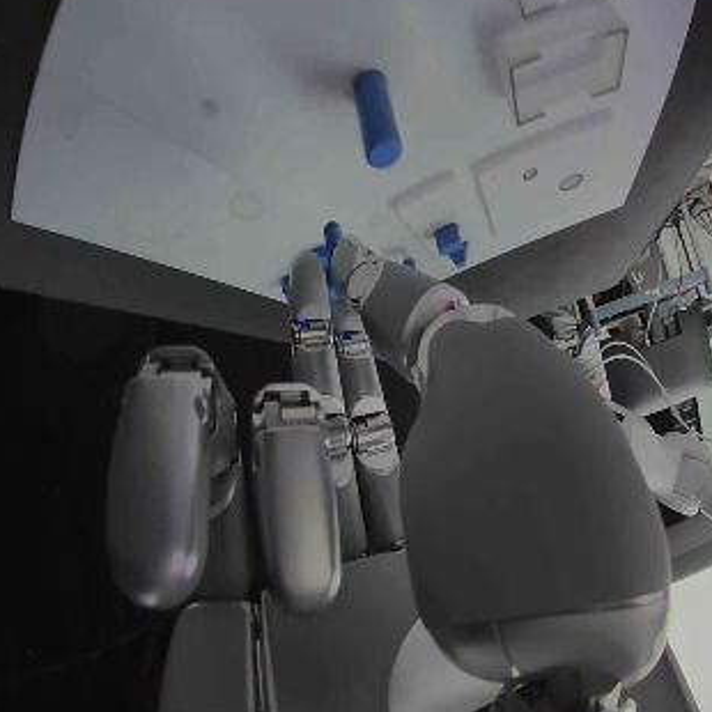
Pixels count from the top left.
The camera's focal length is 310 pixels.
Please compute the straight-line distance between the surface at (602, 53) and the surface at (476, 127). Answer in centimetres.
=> around 8.6 cm
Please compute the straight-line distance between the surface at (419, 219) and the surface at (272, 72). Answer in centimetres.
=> around 15.4 cm
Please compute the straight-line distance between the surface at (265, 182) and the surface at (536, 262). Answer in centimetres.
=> around 37.1 cm
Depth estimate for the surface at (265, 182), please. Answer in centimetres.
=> around 18.2 cm
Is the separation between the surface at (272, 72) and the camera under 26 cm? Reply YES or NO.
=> YES
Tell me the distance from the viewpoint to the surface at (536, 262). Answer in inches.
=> around 15.0 in
